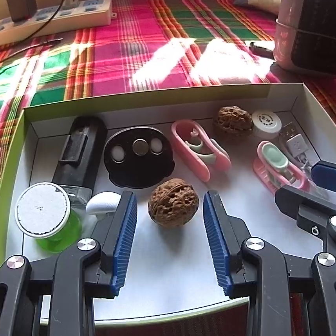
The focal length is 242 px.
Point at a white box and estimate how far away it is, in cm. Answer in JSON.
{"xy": [318, 114], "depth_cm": 17.7}
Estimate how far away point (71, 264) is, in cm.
6.7
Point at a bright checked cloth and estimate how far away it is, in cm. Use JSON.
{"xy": [130, 47], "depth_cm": 28.6}
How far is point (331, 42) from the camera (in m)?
0.219
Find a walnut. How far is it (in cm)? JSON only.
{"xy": [173, 207], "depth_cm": 12.9}
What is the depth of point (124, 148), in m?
0.155
